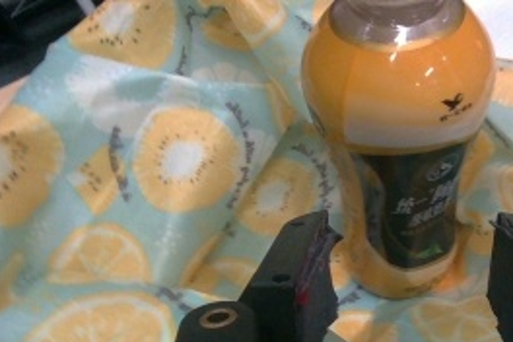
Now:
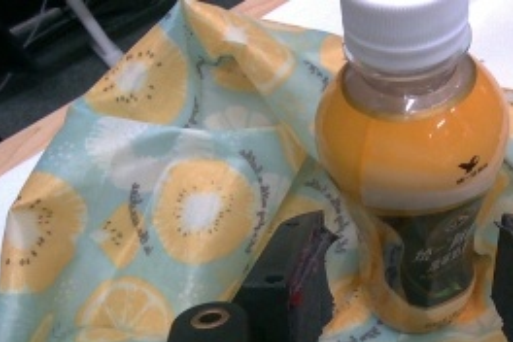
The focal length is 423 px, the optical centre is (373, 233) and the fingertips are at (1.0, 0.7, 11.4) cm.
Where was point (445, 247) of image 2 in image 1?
[427, 200]
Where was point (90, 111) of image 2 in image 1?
[72, 50]
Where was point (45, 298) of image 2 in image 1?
[16, 235]
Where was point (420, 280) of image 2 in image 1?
[401, 237]
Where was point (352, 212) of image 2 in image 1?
[334, 157]
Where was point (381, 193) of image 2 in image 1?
[364, 129]
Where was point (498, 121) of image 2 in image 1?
[485, 62]
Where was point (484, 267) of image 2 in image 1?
[467, 236]
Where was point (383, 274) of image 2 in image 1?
[364, 230]
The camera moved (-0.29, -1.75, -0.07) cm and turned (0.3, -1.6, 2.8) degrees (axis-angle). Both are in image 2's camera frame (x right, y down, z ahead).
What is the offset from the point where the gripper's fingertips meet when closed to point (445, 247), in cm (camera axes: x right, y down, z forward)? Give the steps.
In image 1: (427, 200)
Lens distortion: small
Corrected for the turn = (427, 200) rotated by (-0.3, 1.6, -2.8) degrees = (437, 199)
Parallax in y = 199 - 247 = -48 px
Pixels from centre = 199 - 233 = -34 px
Depth = (focal length * move down - pixels from centre * move ahead) / parallax = (423 * (-1.75) - (-34) * (-0.07)) / (-48) = (-740.25 - 2.38) / (-48) = -742.63 / (-48) = 15.5 cm
Right of the camera = (x - centre x) * depth / focal length = (445 - 373) * 15.5 / 423 = 2.6 cm
Down from the camera = (y - centre y) * depth / focal length = (247 - 233) * 15.5 / 423 = 0.5 cm
Offset = (right, down, depth) - fingertips = (2.6, 0.5, 15.5) - (1.0, 0.7, 11.4) = (1.6, -0.2, 4.1) cm
Between the fingers? no
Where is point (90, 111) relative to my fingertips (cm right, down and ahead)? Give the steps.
In image 1: (72, 50)
Lens distortion: small
Corrected for the turn = (72, 50) rotated by (-0.3, 1.6, -2.8) degrees = (82, 70)
Parallax in y = 70 - 111 = -41 px
Pixels from centre = 70 - 233 = -163 px
Depth = (focal length * move down - pixels from centre * move ahead) / parallax = (423 * (-1.75) - (-163) * (-0.07)) / (-41) = (-740.25 - 11.41) / (-41) = -751.66 / (-41) = 18.3 cm
Right of the camera ~ -12.4 cm
Down from the camera ~ -5.3 cm
Offset = (right, down, depth) - fingertips = (-12.4, -5.3, 18.3) - (1.0, 0.7, 11.4) = (-13.4, -6.0, 6.9) cm
Between the fingers? no
